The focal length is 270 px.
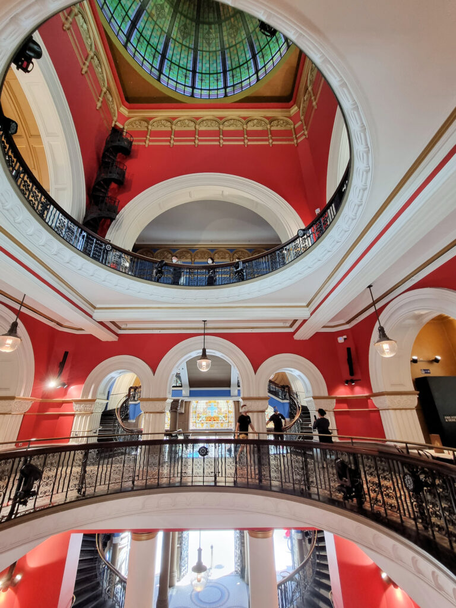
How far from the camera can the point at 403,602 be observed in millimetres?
6074

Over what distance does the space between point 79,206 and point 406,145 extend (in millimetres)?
8066

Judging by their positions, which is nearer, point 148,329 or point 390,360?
point 390,360

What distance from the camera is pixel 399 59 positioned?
7.57 ft

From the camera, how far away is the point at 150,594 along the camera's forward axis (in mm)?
5516

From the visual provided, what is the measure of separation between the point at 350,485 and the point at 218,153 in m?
10.3

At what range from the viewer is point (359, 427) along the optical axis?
722cm

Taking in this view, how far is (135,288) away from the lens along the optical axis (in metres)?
6.45

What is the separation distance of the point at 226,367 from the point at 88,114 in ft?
37.1

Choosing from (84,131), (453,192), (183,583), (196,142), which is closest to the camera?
(453,192)

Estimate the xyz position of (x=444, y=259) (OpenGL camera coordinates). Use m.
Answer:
(3.59, 0.74, -4.47)

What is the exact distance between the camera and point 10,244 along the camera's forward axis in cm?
424

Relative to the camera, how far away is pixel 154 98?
10.5 meters

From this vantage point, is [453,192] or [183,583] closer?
[453,192]

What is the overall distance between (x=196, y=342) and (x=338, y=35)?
7.34 meters

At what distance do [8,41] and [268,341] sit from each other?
7760 millimetres

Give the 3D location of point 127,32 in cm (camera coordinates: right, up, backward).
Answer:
(-354, 959, -955)

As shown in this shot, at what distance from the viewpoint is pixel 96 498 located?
16.5 feet

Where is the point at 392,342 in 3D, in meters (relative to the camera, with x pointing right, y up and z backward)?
(2.91, -0.69, -4.76)

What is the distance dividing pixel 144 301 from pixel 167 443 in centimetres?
337

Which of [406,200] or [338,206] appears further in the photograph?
[338,206]

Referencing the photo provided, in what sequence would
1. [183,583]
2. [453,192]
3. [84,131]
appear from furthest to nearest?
[183,583]
[84,131]
[453,192]

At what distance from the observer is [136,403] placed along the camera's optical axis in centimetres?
1348
